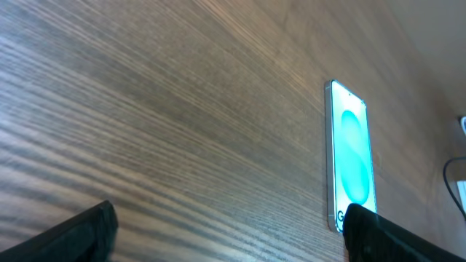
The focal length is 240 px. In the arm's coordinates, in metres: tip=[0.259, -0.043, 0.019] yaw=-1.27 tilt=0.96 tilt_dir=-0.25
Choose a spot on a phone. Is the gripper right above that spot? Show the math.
Phone: at (350, 171)
Spot straight below the gripper: (189, 213)
Error right in the picture ≈ 0.161 m
Error up in the picture ≈ 0.036 m
Picture right, in the arm's axes = (cos(yaw), sin(yaw)) = (cos(-1.27), sin(-1.27)) = (0.296, -0.955)
Picture up, in the arm's axes = (-sin(yaw), cos(yaw)) = (0.955, 0.296)
Move = error right · picture right + error up · picture up = 0.161 · (0.296, -0.955) + 0.036 · (0.955, 0.296) = (0.082, -0.143) m
Goal = tip + move = (0.259, -0.043) + (0.082, -0.143) = (0.341, -0.186) m
Length of the move = √(0.082² + (-0.143)²) = 0.165 m
Lined up (within 0.02 m)? 0.165 ≥ 0.02, so no
